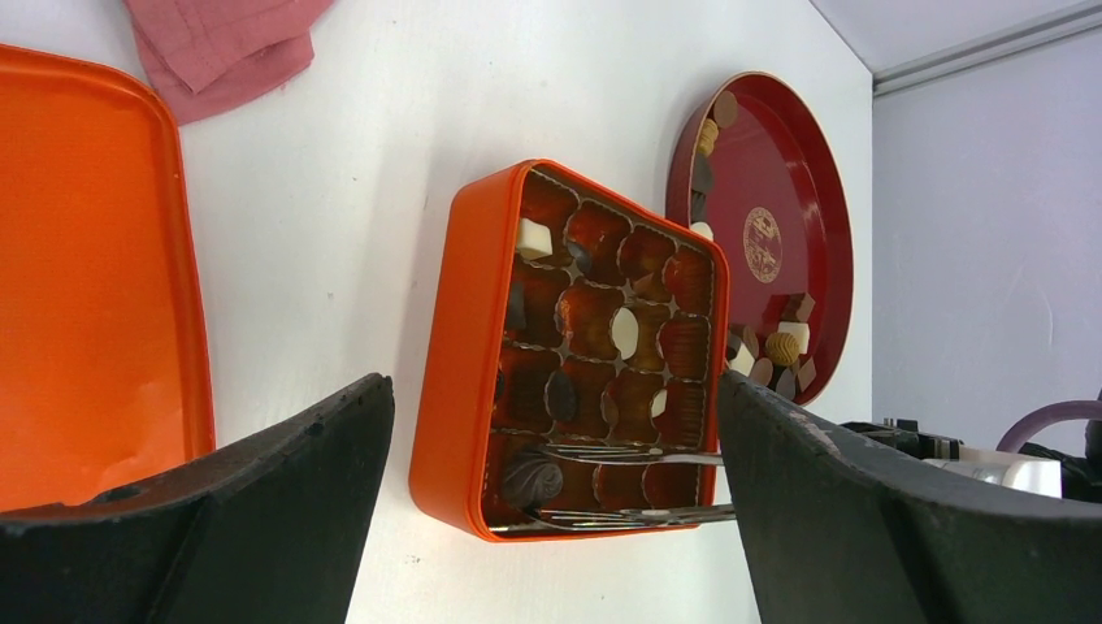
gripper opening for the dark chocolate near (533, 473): 3 centimetres.
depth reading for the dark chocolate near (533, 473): 28 centimetres.
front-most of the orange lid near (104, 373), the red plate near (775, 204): The orange lid.
